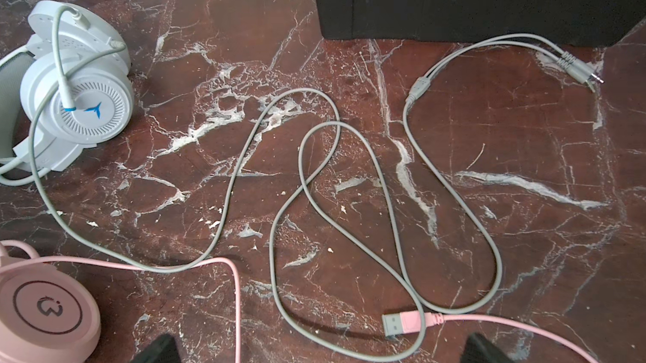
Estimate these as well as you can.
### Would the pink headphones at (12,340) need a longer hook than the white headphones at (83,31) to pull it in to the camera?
no

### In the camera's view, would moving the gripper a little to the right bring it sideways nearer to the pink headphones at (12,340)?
no

